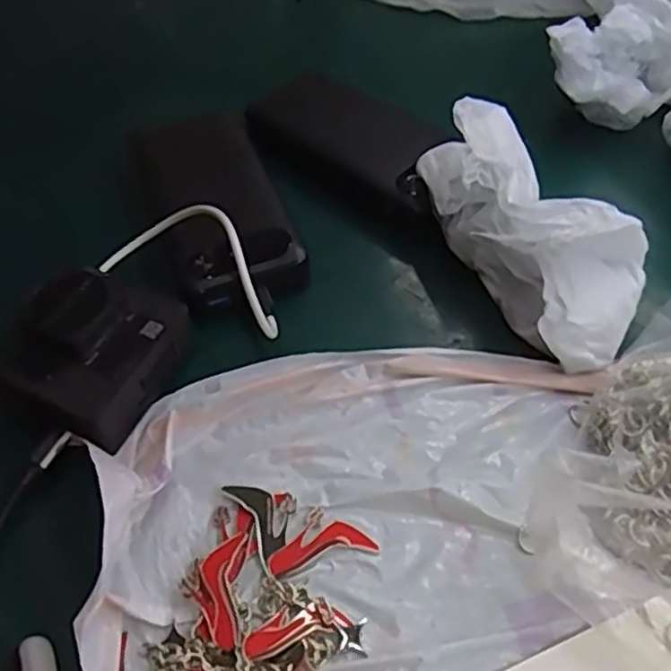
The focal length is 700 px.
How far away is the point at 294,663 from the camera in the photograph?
0.898ft

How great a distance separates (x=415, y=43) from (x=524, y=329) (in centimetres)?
35.2

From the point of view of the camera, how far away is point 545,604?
28.5 centimetres

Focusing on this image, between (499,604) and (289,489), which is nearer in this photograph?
(499,604)

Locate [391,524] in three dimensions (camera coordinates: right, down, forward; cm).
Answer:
(2.5, 8.3, 31.0)

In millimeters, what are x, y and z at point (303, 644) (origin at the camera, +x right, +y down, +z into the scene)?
(-12, 121, 276)

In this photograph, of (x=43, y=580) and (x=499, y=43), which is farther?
(x=499, y=43)

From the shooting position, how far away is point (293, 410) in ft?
1.135

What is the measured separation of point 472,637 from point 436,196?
21.9cm

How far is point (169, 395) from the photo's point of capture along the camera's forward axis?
355 millimetres

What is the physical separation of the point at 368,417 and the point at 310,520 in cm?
5.8

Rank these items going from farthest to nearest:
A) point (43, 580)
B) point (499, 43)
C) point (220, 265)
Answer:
point (499, 43), point (220, 265), point (43, 580)

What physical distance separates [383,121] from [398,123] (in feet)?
0.033

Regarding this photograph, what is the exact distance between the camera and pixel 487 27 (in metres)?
0.573

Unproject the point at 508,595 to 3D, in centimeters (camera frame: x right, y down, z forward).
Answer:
(7.1, 10.7, 29.0)

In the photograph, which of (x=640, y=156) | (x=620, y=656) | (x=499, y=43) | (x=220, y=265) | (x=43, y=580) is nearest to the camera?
(x=620, y=656)

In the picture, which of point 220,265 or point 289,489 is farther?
point 220,265

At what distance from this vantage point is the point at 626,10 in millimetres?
436

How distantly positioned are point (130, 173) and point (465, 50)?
304mm

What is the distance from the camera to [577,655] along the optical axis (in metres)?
0.272

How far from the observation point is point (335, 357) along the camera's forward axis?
35.7 centimetres

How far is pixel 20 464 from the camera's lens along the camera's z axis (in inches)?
12.93

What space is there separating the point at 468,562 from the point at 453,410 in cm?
7.3
